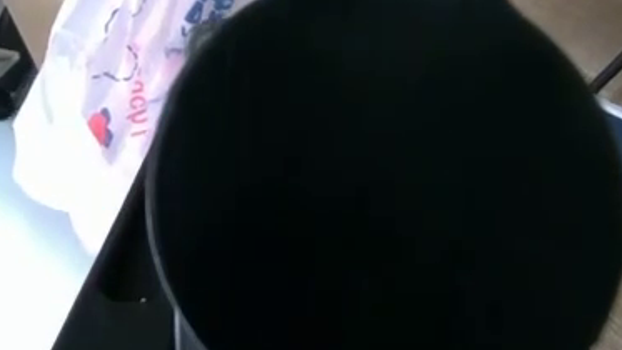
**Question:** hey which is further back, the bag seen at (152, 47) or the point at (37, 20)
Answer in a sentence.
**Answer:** In terms of distance to the camera, between the bag seen at (152, 47) and the point at (37, 20) the larger belongs to the point at (37, 20).

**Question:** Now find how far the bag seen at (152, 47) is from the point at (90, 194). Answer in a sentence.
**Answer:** The real-world distance between the point at (90, 194) and the bag seen at (152, 47) is approximately 14.1 cm.

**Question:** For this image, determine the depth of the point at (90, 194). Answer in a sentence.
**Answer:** From the viewpoint of this photo, the point at (90, 194) is 28.2 cm away.

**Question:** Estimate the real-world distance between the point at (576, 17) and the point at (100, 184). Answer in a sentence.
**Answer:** The distance separating the point at (576, 17) and the point at (100, 184) is roughly 25.2 cm.

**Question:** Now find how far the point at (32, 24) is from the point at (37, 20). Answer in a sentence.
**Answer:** A straight line from the point at (37, 20) to the point at (32, 24) would be 0.8 cm long.

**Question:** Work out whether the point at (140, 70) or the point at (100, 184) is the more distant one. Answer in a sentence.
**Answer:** In terms of distance to the camera, between the point at (140, 70) and the point at (100, 184) the larger belongs to the point at (140, 70).

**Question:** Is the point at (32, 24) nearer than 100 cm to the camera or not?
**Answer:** yes

